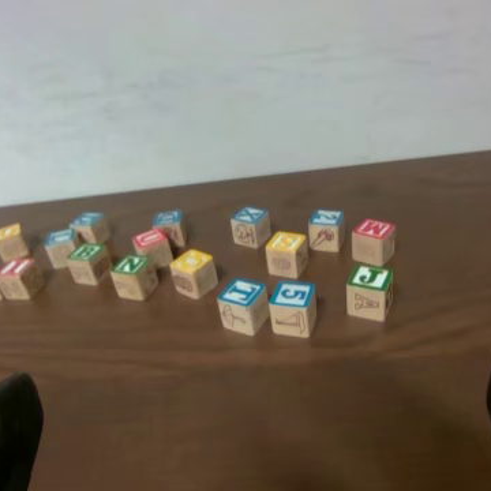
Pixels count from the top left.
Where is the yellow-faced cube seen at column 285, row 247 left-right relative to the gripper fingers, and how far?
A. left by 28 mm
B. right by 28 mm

B

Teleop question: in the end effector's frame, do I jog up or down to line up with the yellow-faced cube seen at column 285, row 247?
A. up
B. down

B

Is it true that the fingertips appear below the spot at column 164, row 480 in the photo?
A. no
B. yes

A

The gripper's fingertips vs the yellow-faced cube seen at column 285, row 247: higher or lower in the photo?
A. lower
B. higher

A

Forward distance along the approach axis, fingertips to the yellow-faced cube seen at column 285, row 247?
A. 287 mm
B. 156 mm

A

